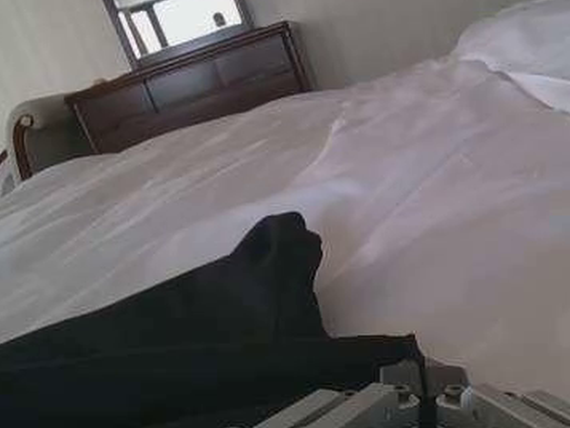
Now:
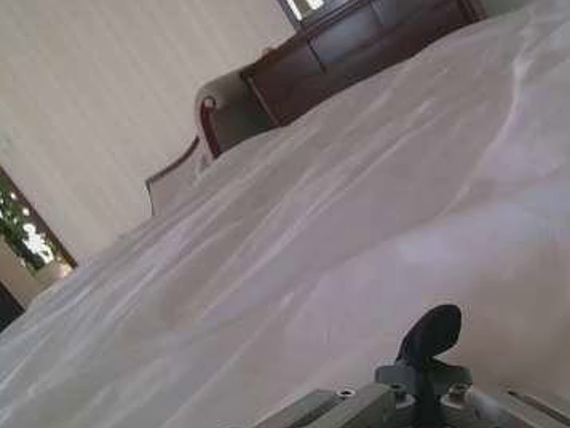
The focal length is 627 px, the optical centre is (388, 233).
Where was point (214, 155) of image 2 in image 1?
[24, 175]
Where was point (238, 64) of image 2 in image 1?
[65, 89]
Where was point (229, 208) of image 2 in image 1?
[70, 203]
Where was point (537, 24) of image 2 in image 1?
[356, 100]
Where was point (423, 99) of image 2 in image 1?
[257, 140]
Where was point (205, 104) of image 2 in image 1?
[21, 121]
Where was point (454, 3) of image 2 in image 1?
[291, 74]
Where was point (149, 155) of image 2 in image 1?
out of view
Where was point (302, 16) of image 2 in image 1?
[141, 56]
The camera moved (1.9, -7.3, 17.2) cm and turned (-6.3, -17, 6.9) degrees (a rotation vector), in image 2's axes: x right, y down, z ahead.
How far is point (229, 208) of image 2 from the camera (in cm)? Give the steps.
Same point in image 1: (70, 203)
Lens distortion: small
Without the rotation = (70, 203) rotated by (6.3, 17, -6.9) degrees = (272, 164)
Parallax in y = 164 - 208 = -44 px
Pixels from centre = 164 - 233 = -69 px
Depth = (focal length × move down - pixels from centre × move ahead) / parallax = (627 × (-7.3) - (-69) × 17.2) / (-44) = (-4577.1 - (-1186.8)) / (-44) = -3390.3 / (-44) = 77.1 cm
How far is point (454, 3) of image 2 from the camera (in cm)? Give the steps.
Same point in image 1: (291, 74)
Lens distortion: small
Without the rotation = (291, 74) rotated by (6.3, 17, -6.9) degrees = (455, 1)
Parallax in y = 1 - 3 = -2 px, too small to triangulate
Estimated depth ≈ 273.7 cm
